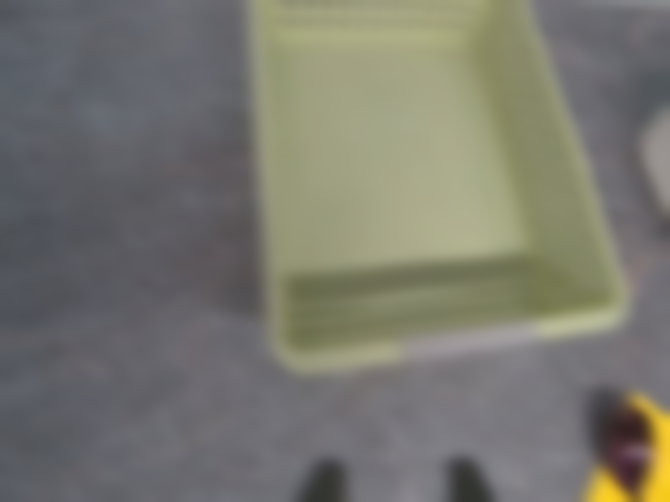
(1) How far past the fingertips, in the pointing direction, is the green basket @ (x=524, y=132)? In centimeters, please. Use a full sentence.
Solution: Along the gripper's pointing direction, the green basket @ (x=524, y=132) lies ahead of the fingertips by 28.3 cm.
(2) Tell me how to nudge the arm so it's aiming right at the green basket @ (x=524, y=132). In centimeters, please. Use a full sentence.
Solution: Lining up the fingers on the green basket @ (x=524, y=132) means moving them 10.8 cm to the right and 0.3 cm up.
